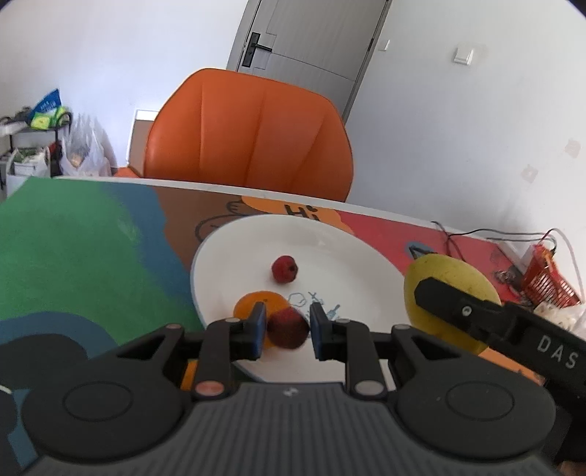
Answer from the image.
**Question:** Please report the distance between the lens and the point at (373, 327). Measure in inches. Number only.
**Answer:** 9.2

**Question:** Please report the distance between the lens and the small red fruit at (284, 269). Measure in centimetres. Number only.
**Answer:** 24.2

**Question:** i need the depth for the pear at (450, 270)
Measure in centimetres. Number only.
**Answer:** 14.3

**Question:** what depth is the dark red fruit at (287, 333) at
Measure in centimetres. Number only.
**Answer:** 13.0

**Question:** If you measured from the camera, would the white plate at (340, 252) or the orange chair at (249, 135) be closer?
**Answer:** white plate

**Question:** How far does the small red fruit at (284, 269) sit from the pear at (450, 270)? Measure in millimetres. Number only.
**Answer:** 143

